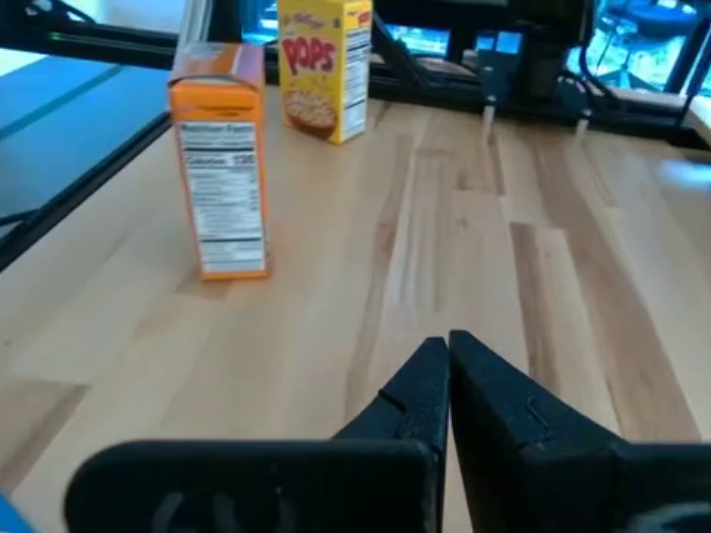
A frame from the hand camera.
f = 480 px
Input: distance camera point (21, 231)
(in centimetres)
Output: I'd say 33.4 cm.
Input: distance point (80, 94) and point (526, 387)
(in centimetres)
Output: Straight line: 293.8 cm.
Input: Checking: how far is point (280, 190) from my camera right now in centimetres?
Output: Somewhere near 39.6 cm.
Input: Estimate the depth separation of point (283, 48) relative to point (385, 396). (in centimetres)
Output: It's 36.8 cm deeper.
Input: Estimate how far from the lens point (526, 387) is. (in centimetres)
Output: Close to 7.3 cm.
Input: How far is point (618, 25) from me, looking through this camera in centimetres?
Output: Approximately 284.0 cm.
